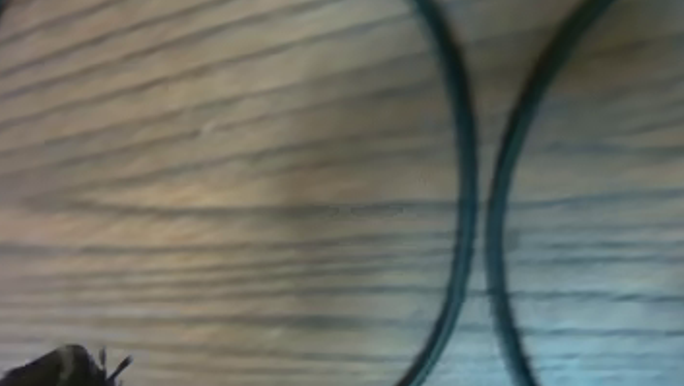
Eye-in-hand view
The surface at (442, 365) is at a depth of 16.0 cm.
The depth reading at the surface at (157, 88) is 16.2 cm.
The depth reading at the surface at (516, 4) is 12.7 cm.
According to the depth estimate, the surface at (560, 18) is 12.4 cm from the camera.
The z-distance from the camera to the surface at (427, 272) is 15.4 cm.
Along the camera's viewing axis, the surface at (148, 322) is 18.8 cm out.
